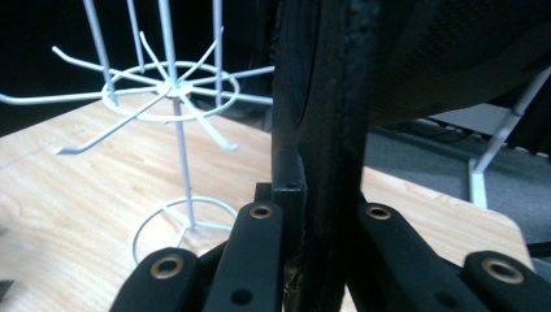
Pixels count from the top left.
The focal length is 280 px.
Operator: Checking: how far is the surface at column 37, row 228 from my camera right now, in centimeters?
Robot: 33.8
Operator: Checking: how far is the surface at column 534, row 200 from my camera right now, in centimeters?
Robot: 144.2
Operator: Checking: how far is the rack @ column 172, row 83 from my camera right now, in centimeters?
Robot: 22.2
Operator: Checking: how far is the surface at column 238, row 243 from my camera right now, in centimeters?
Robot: 6.2
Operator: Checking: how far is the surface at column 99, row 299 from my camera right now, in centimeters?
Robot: 28.0
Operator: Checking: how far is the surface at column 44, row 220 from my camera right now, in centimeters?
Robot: 34.7
